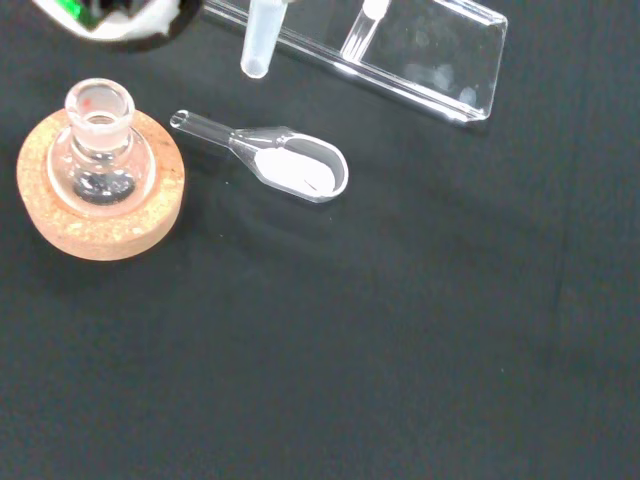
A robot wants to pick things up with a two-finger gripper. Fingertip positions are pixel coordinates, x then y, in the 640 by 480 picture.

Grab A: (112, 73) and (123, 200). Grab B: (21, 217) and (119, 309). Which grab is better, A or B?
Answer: A

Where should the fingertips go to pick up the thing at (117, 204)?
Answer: [[13, 128], [184, 144]]

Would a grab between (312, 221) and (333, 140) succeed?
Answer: Yes

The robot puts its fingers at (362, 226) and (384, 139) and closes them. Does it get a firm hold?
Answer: No

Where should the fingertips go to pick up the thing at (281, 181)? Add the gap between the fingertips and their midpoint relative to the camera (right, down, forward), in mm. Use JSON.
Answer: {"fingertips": [[221, 185], [237, 110]], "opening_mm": 52, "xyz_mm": [-55, -56, 362]}

